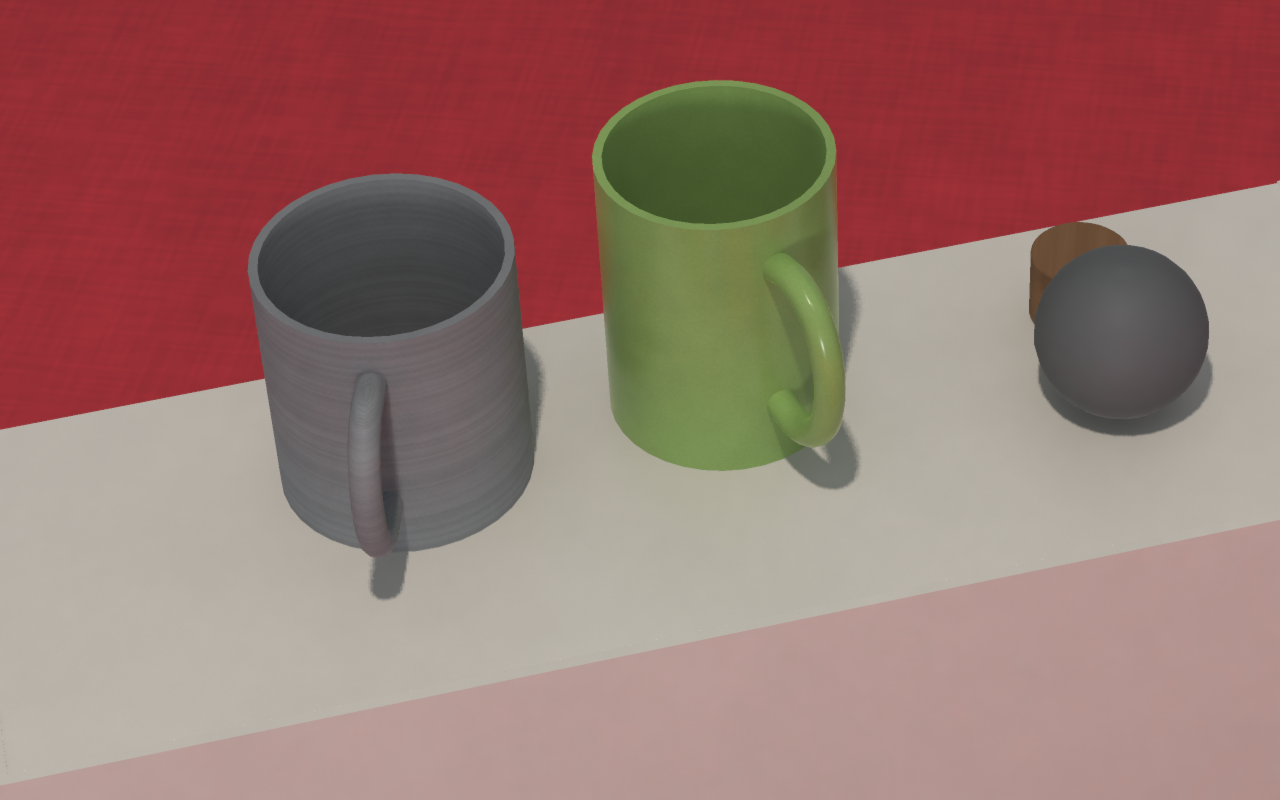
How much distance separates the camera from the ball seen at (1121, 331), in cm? approximately 111.9 cm
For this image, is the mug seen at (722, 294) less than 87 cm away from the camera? no
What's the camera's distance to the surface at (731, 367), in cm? approximately 111.9 cm
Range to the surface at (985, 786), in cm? approximately 116.9 cm
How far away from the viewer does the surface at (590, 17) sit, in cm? approximately 205.1 cm
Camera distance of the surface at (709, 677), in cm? approximately 110.4 cm
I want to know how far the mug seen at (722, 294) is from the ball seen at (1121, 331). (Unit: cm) approximately 12.9 cm
